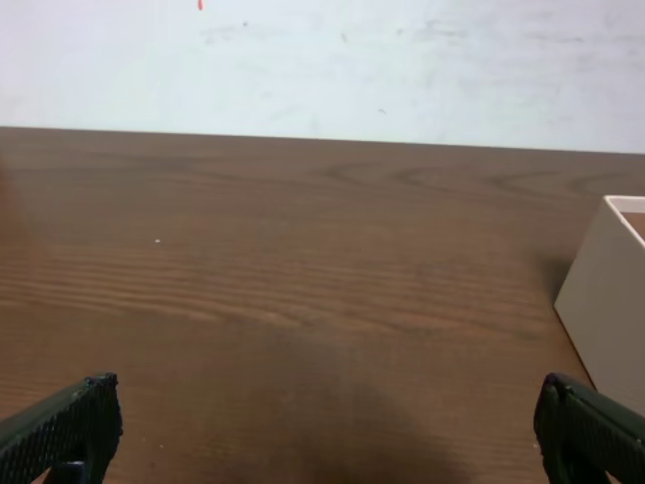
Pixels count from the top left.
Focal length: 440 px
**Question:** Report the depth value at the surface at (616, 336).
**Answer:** It's roughly 26.5 cm from the lens.

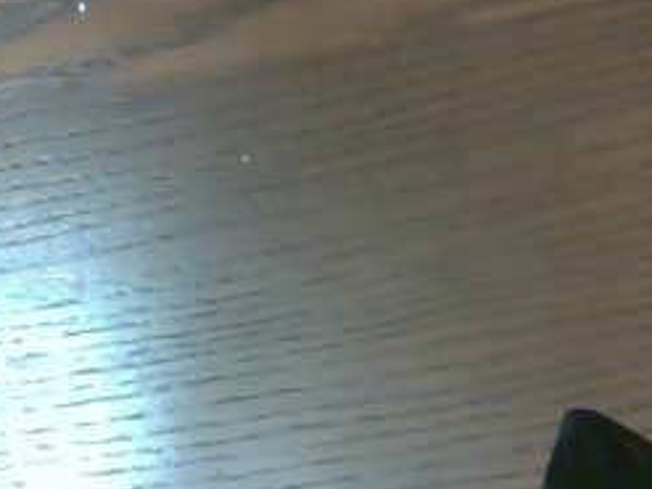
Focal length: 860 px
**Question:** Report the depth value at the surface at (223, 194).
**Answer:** It's roughly 19.1 cm from the lens.

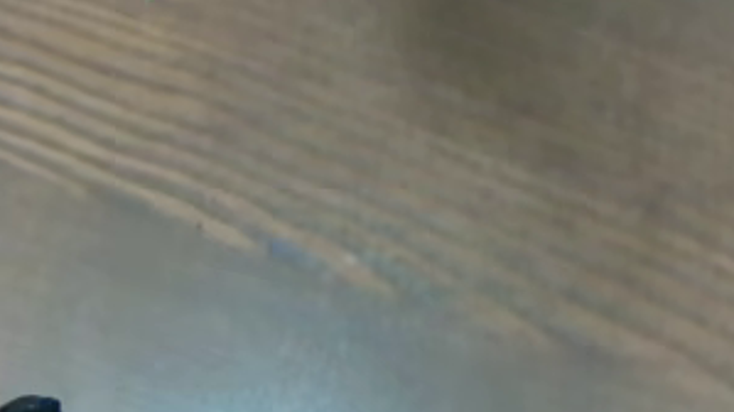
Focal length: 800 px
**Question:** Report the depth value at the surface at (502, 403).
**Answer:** It's roughly 34.0 cm from the lens.

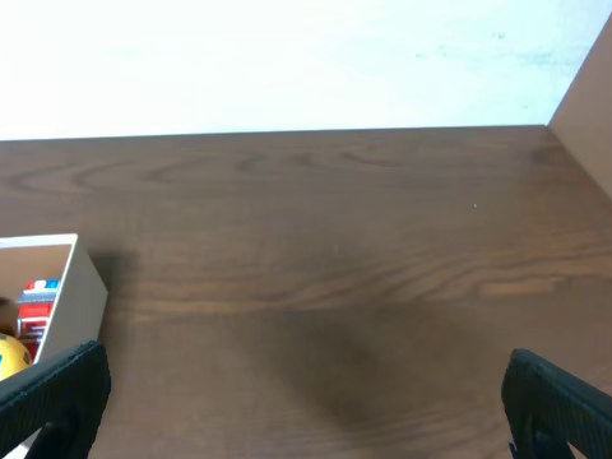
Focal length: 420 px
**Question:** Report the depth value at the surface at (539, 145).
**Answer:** It's roughly 71.0 cm from the lens.

